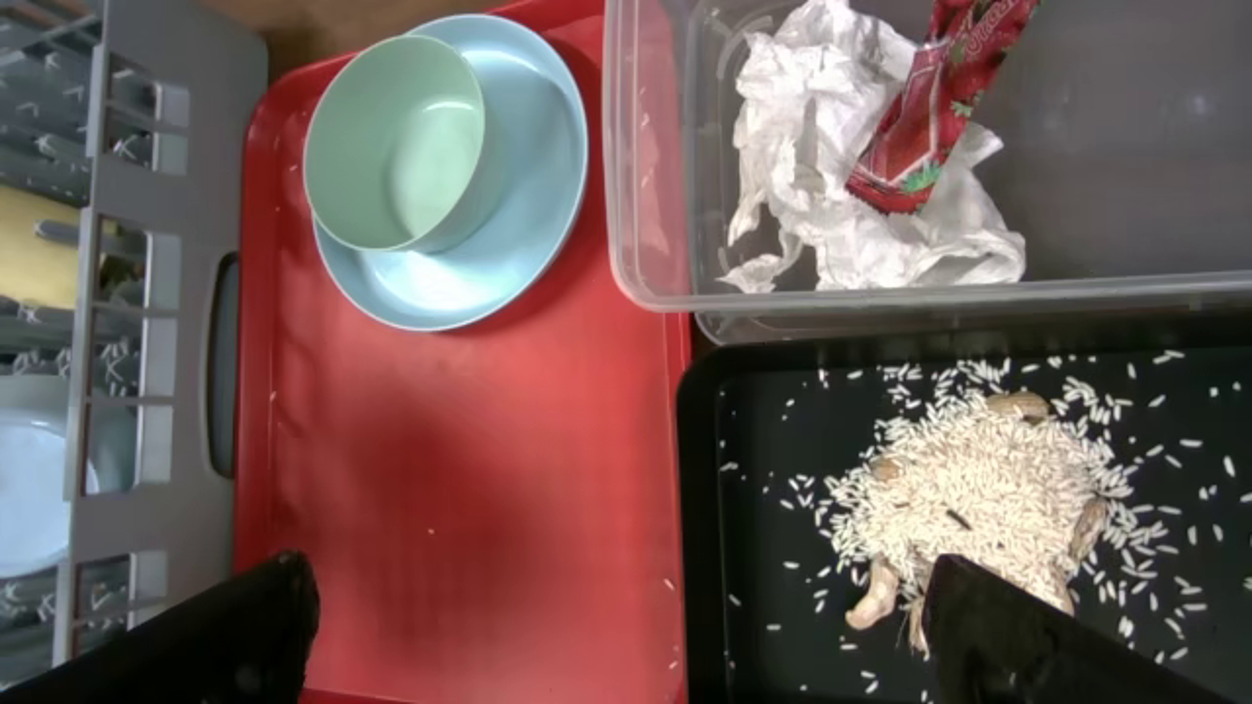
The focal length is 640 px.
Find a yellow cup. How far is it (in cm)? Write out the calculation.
Pixel: (30, 218)
Edges: (40, 196), (40, 306)
Span in pixels = 306 − 196 = 110 px
Real span ≈ 6.6 cm
Depth = focal length × real span ÷ span in pixels = 640 × 6.6 ÷ 110 = 38.4 cm
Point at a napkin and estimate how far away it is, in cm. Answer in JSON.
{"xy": [822, 118], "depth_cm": 26.6}
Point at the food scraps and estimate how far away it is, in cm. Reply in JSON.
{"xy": [979, 491], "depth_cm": 26.8}
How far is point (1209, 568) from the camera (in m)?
0.242
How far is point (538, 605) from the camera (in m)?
0.332
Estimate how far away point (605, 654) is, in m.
0.317
